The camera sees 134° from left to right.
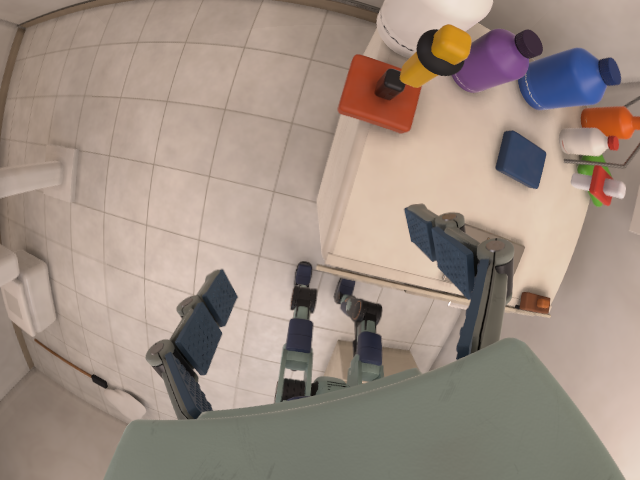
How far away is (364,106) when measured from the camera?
44.1cm

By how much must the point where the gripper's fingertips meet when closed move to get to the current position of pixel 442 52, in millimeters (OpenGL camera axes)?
(107, 173, -10)

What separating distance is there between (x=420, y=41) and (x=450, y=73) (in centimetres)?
4.1

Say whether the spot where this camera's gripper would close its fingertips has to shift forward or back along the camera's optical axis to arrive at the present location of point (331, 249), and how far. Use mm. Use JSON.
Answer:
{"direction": "forward", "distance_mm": 401}

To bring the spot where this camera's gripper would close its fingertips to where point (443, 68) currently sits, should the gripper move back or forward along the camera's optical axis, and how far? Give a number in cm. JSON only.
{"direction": "forward", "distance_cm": 2.9}

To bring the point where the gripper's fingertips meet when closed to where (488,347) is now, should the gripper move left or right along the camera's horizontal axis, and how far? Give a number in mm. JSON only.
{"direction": "right", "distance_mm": 33}

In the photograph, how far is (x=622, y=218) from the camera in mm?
592

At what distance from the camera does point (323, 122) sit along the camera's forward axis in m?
1.276

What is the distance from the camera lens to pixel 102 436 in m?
1.658

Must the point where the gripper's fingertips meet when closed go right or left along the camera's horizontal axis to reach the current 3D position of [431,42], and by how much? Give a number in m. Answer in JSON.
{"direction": "right", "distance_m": 0.103}

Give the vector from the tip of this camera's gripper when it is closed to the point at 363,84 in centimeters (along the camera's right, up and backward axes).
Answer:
(8.0, 28.9, -25.9)

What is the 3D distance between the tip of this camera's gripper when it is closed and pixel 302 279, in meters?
1.277

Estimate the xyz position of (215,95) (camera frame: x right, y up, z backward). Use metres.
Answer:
(-0.541, 0.749, -1.212)

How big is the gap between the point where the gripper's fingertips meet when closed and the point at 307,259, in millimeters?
1310

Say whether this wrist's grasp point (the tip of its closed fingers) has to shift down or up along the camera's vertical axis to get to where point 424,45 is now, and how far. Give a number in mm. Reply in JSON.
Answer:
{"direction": "up", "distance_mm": 189}

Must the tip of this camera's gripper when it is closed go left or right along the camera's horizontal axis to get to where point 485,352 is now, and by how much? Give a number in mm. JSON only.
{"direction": "right", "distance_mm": 32}

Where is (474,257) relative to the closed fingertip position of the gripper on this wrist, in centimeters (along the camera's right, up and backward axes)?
(6.9, 0.5, 6.4)

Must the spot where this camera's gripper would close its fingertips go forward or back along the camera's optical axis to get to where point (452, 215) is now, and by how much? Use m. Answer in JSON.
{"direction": "back", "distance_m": 0.040}

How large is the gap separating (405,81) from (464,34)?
11.9 centimetres
